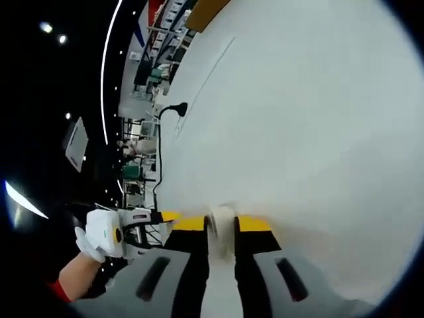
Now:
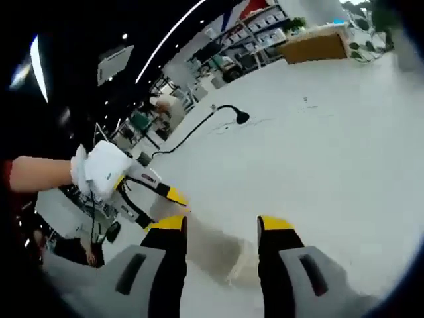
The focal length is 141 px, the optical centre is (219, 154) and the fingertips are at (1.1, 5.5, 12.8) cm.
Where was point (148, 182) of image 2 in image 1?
[143, 220]
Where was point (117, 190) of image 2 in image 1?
[124, 242]
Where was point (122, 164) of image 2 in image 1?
[108, 219]
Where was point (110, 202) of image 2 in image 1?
[125, 256]
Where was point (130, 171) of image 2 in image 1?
[122, 220]
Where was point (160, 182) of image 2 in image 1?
[154, 213]
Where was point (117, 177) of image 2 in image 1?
[111, 231]
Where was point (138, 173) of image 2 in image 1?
[130, 218]
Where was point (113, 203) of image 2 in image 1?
[128, 255]
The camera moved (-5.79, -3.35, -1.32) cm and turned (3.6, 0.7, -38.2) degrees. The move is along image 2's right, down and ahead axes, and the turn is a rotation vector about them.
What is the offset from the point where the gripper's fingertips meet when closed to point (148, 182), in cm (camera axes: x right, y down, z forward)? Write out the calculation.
Same point in image 1: (143, 220)
Lens distortion: too large to triangulate
Depth ≈ 21.6 cm
Right of the camera ≈ -12.1 cm
Down from the camera ≈ 4.8 cm
From the fingertips = (right, down, depth) - fingertips = (-12.1, 4.8, 21.6) - (1.1, 5.5, 12.8) = (-13.2, -0.7, 8.8) cm
Between the fingers? no
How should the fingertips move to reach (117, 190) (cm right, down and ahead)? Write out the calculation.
Same point in image 1: (124, 242)
Lens distortion: too large to triangulate
Depth ≈ 17.4 cm
Right of the camera ≈ -16.1 cm
Down from the camera ≈ 5.7 cm
From the fingertips = (right, down, depth) - fingertips = (-16.1, 5.7, 17.4) - (1.1, 5.5, 12.8) = (-17.2, 0.2, 4.6) cm
Between the fingers? no
